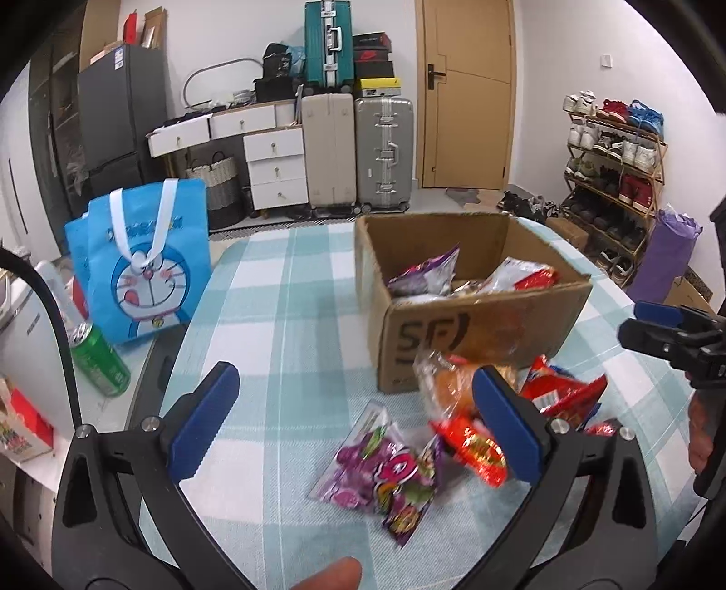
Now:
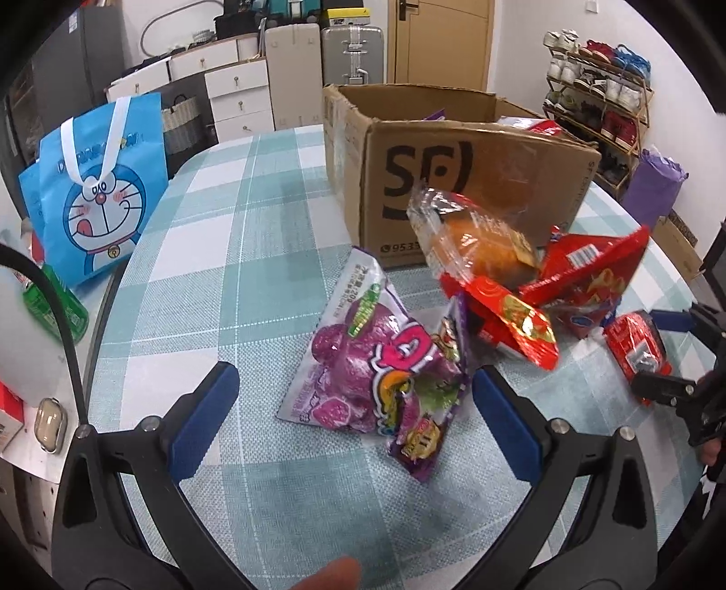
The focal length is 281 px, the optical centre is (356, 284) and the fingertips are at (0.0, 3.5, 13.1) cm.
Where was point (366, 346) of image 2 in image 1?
[373, 463]
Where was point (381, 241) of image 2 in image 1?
[393, 377]
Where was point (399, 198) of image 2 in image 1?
[408, 352]
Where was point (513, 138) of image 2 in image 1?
[505, 301]
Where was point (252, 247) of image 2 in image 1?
[291, 360]
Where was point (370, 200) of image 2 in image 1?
[386, 355]
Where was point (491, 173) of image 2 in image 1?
[484, 329]
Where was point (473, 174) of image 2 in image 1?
[468, 332]
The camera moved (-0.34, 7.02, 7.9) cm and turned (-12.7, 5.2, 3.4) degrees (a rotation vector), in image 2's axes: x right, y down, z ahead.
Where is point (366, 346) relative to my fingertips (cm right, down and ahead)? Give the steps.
Same point in image 1: (373, 463)
Lens distortion: too large to triangulate
Depth ≈ 15.0 cm
Right of the camera = (x − centre x) × depth ÷ focal length = (366 − 356) × 15.0 ÷ 281 = 0.5 cm
Down from the camera = (y − centre y) × depth ÷ focal length = (346 − 284) × 15.0 ÷ 281 = 3.3 cm
Offset = (right, down, depth) − fingertips = (0.5, 3.3, 15.0) − (0.0, 3.5, 13.1) = (0.5, -0.2, 1.9) cm
If I closed now, would that point be between the fingertips? no
